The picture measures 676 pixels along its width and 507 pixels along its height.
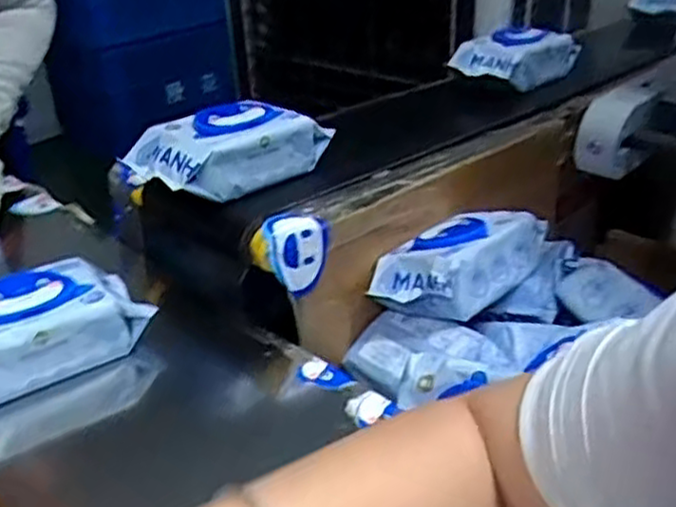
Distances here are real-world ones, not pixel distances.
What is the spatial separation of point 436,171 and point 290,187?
22.6 cm

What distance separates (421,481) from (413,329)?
0.554 m

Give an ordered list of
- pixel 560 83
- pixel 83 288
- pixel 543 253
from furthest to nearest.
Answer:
pixel 560 83 → pixel 543 253 → pixel 83 288

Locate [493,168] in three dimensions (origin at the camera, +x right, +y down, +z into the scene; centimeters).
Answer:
(22.5, -12.3, 108.1)

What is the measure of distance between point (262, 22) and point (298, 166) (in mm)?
1887

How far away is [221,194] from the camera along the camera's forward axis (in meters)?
0.822

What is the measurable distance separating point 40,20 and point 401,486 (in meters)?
1.047

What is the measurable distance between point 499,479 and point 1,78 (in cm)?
91.2

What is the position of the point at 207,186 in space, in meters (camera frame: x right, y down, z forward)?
(-0.143, -0.073, 0.806)

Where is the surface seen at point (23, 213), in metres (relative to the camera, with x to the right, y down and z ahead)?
(-0.510, -0.065, 1.183)

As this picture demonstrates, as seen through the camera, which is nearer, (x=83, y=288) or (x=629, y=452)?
(x=629, y=452)

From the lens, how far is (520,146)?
1151mm

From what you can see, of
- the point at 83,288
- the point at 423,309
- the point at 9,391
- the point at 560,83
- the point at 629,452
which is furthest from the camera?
the point at 560,83

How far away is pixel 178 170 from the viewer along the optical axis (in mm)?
801

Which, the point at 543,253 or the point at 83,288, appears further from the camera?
the point at 543,253

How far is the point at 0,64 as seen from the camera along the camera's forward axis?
98.4 centimetres

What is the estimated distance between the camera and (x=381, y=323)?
0.904 metres

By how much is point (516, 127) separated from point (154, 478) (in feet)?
2.458

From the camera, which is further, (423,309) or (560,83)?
(560,83)

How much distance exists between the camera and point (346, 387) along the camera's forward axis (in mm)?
717

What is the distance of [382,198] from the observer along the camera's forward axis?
2.883 feet

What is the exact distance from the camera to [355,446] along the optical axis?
0.326 metres

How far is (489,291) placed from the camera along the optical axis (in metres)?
0.868
